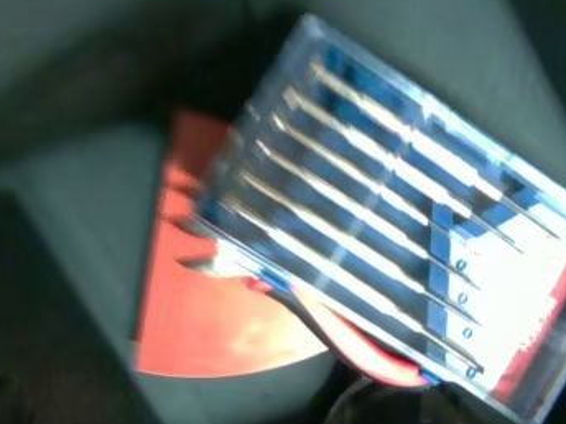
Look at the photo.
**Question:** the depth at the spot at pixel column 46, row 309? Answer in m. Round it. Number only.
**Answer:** 0.18

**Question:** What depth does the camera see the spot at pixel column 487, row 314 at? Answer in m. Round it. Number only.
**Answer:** 0.18

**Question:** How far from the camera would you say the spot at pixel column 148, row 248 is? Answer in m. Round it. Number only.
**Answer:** 0.20

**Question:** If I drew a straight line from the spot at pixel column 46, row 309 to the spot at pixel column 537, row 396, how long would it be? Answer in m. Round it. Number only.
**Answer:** 0.17

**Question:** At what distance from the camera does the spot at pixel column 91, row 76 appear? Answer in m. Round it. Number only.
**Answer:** 0.19

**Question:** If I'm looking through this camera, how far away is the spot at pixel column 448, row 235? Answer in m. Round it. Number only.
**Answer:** 0.18

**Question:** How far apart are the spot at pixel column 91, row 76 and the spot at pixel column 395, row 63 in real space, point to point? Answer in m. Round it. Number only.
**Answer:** 0.11

